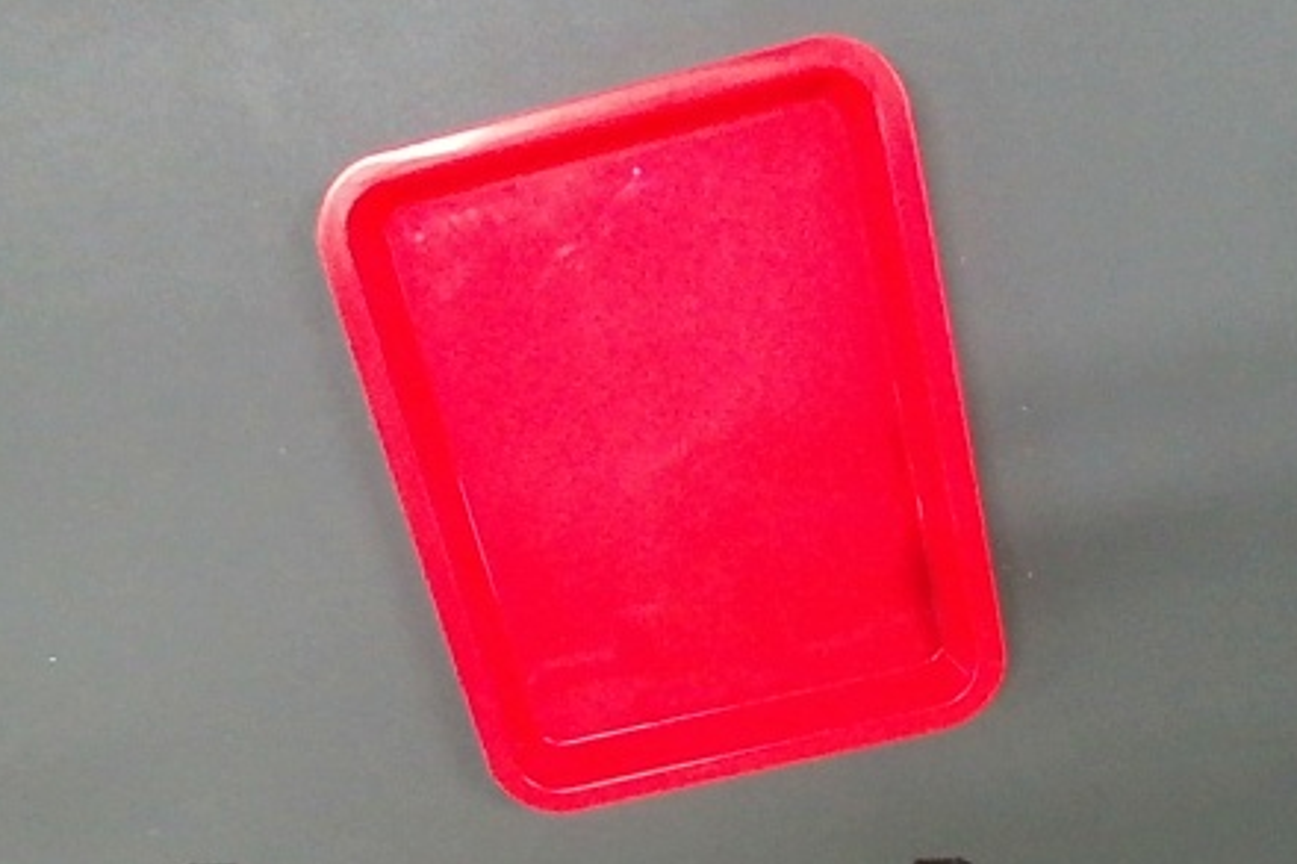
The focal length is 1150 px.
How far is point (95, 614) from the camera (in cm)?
58.2
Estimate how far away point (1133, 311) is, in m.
0.54
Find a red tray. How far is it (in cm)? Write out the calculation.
Location: (641, 308)
Opposite edges: (595, 98), (761, 765)
Size in pixels = sqrt((761 - 595)^2 + (765 - 98)^2) = 687 px
True size ≈ 33.1 cm
Depth = focal length * true size / size in pixels = 1150 * 33.1 / 687 = 55.4 cm
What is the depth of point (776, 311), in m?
0.54
